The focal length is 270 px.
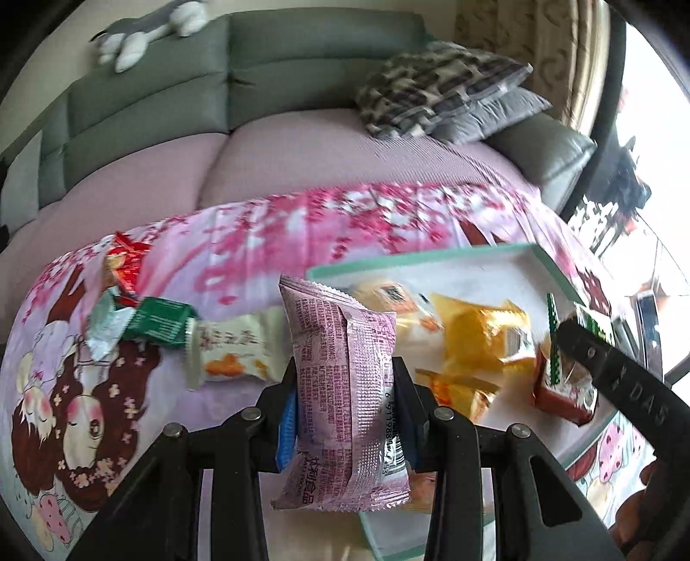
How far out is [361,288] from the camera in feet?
0.599

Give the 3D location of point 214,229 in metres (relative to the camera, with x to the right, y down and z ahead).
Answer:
(-0.166, -0.087, 0.302)

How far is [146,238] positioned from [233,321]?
22.9 centimetres

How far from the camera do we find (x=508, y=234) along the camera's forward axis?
1.062 ft

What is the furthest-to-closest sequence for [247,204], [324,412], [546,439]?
[247,204] → [546,439] → [324,412]

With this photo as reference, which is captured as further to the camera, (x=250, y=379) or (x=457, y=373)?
(x=250, y=379)

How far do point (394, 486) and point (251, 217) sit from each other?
32.7cm

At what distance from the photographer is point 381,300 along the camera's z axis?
17.8 centimetres

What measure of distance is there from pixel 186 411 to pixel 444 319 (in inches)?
8.27

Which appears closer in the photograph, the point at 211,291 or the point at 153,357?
the point at 153,357

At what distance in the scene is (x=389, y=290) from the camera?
185 millimetres

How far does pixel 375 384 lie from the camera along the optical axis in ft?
0.303

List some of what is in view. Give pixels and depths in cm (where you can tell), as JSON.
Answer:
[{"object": "green packet", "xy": [159, 324], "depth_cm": 19.1}, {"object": "plush toy", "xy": [142, 30]}, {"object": "pink cartoon cloth", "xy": [301, 225], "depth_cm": 30.2}, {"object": "pink snack packet", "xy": [345, 388], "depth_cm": 8.9}, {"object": "cream packet", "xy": [228, 345], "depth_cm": 18.8}, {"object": "red packet", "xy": [560, 396], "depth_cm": 14.7}]

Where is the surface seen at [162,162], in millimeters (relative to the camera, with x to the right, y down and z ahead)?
(-466, -347, 498)

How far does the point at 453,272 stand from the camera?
0.262 metres

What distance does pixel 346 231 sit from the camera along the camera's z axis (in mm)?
298

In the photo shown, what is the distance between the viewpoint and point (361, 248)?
0.923ft

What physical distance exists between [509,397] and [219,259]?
0.317m
